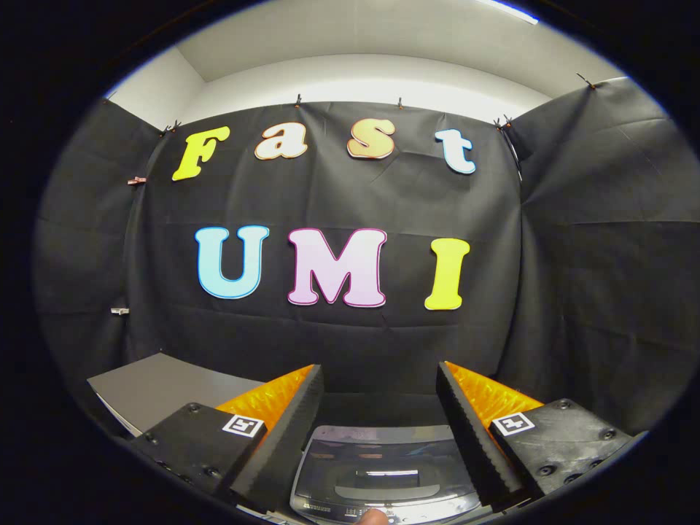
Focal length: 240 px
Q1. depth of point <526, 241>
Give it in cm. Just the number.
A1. 78.1

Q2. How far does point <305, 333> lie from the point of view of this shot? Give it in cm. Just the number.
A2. 84.5

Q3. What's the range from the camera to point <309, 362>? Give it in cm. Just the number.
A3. 83.3

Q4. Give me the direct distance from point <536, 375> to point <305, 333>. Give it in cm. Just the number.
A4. 90.8

